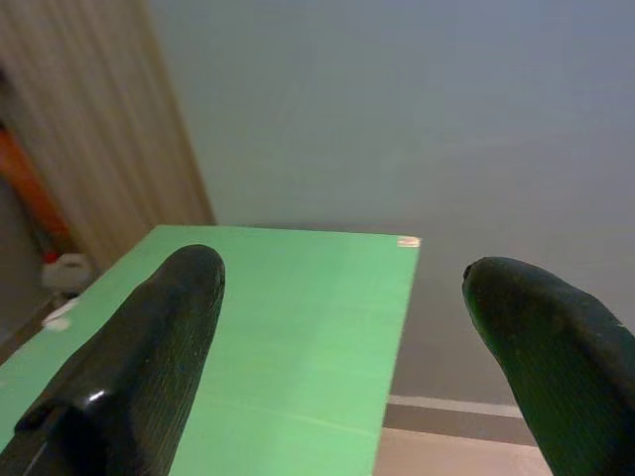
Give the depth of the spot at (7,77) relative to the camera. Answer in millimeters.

about 747 millimeters

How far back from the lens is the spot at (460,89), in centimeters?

about 46.8 centimeters

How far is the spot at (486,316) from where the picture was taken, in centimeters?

about 9.3 centimeters

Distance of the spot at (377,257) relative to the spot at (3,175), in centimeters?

about 92.2 centimeters

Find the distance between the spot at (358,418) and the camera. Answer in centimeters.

about 35.4 centimeters

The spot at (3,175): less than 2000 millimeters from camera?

yes

